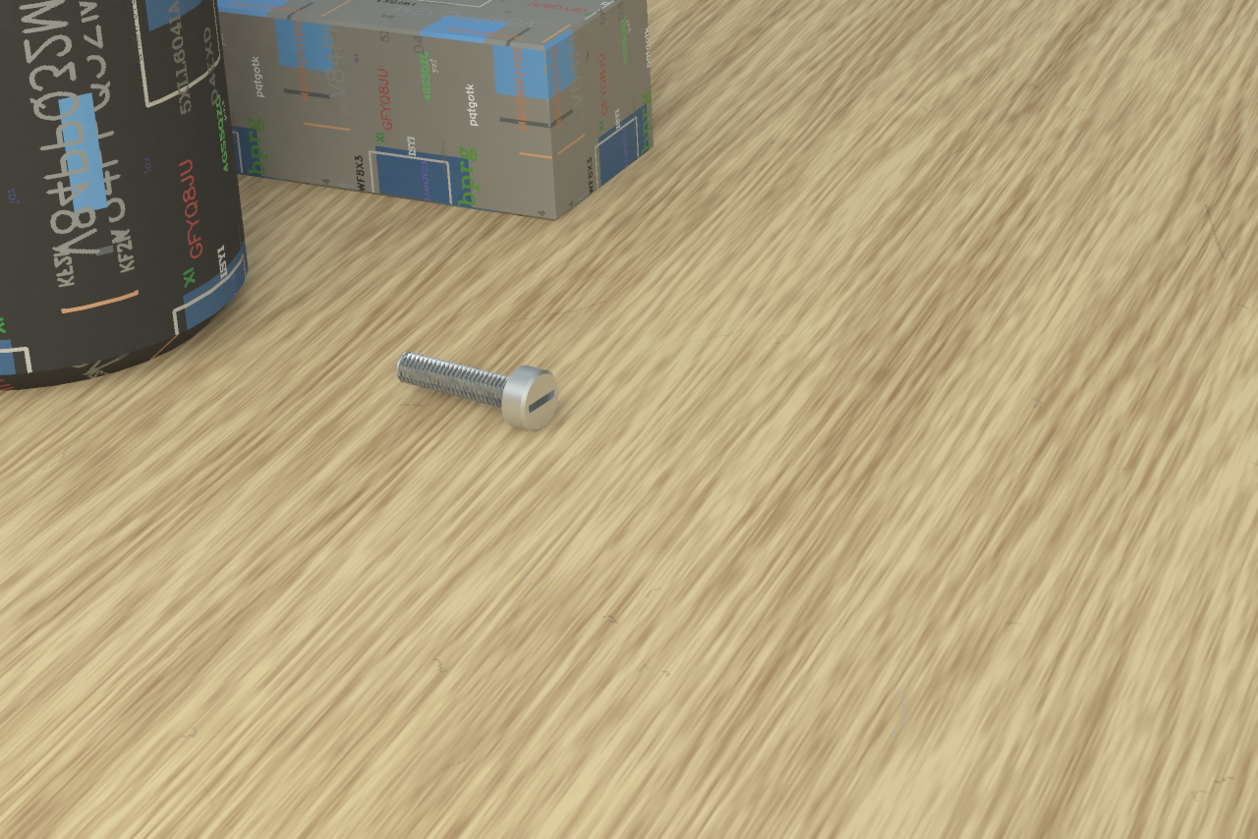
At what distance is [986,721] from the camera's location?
41.8cm

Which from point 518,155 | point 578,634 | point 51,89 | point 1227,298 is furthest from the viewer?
point 518,155

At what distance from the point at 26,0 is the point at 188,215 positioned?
0.06m

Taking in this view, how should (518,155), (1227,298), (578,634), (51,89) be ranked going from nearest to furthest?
(578,634)
(51,89)
(1227,298)
(518,155)

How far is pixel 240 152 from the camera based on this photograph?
0.63 metres

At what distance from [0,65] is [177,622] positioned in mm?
114

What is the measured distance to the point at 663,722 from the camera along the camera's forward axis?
422mm

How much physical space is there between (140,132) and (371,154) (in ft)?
0.32

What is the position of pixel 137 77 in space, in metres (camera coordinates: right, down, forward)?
(-0.090, -0.062, 0.518)

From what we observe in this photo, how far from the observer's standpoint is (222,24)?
0.62 m

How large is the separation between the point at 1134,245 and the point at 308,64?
0.590 feet

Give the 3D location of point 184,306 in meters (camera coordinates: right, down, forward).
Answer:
(-0.085, -0.022, 0.542)

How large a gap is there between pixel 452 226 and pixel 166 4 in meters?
0.10

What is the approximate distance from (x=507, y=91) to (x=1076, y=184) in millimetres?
123

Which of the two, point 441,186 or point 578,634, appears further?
point 441,186

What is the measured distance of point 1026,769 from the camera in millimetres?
406

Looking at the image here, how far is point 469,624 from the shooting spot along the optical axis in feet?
1.48

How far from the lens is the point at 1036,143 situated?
0.63 metres

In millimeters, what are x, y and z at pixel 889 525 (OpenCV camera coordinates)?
(43, 18, 473)

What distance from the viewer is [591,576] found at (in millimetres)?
462

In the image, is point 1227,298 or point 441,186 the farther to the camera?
point 441,186

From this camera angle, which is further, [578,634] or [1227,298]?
[1227,298]

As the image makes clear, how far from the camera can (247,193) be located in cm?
62.4
